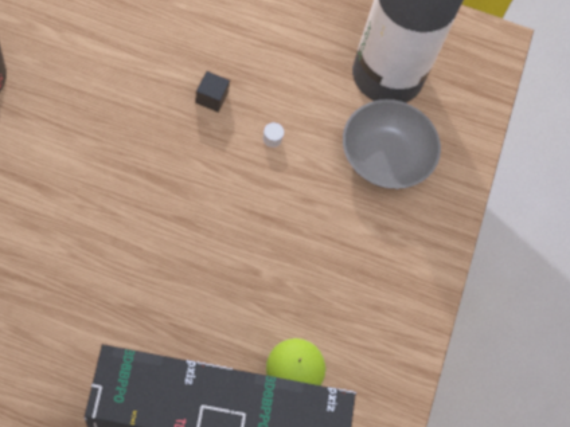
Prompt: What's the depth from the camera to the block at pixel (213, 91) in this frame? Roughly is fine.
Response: Looks like 113 cm.

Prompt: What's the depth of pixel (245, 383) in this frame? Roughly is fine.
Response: Looks like 86 cm.

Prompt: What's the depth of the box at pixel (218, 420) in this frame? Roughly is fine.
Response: Looks like 84 cm.

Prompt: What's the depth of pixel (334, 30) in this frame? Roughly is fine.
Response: Looks like 122 cm.

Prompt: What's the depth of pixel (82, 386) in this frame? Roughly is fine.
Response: Looks like 101 cm.

